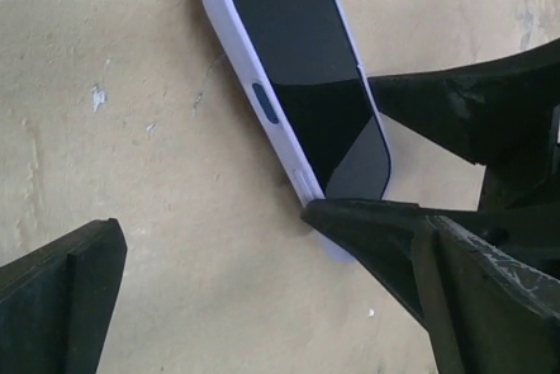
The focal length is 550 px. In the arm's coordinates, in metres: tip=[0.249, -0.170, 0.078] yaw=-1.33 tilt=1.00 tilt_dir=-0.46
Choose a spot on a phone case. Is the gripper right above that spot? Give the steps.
Phone case: pixel (217, 1)
Going straight down, the gripper lands at: (134, 185)
Gap right in the picture: about 0.023 m
Gap up in the picture: about 0.065 m
Picture right, in the arm's axes = (cos(yaw), sin(yaw)) = (cos(-1.33), sin(-1.33)) = (0.238, -0.971)
Picture up, in the arm's axes = (-sin(yaw), cos(yaw)) = (0.971, 0.238)
Move = gap right * picture right + gap up * picture up = 0.023 * (0.238, -0.971) + 0.065 * (0.971, 0.238) = (0.069, -0.007) m
New position = tip + move = (0.249, -0.170) + (0.069, -0.007) = (0.318, -0.177) m
Distance to move = sqrt(0.069^2 + (-0.007)^2) = 0.069 m
Lined up (within 0.02 m)? 0.069 >= 0.02, so no
